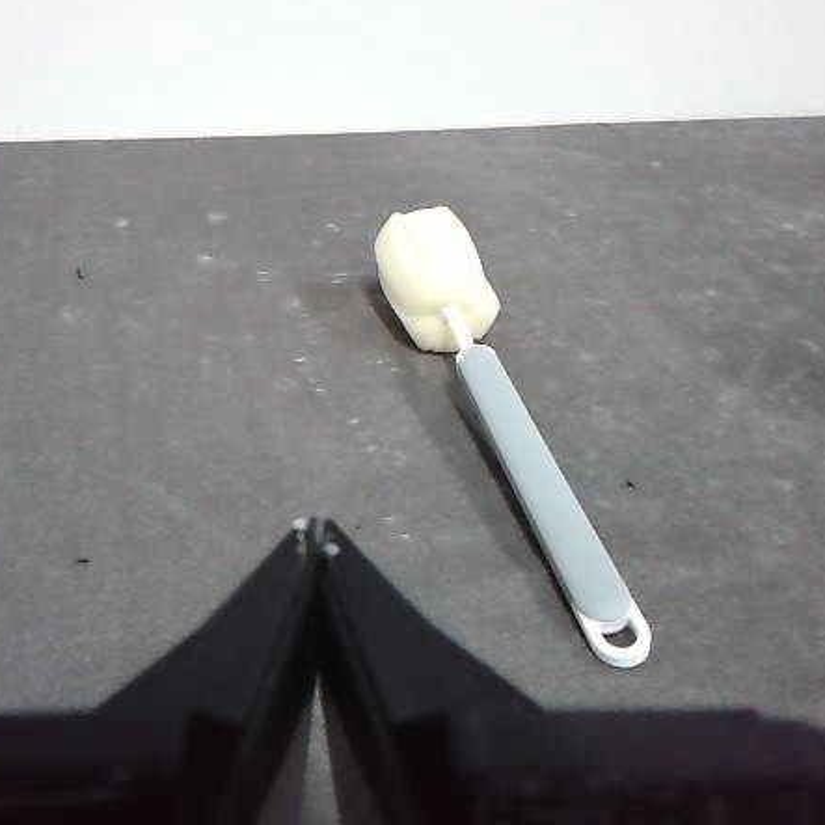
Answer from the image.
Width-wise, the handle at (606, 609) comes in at 1.9 centimetres.
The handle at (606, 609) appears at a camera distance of 27.7 centimetres.
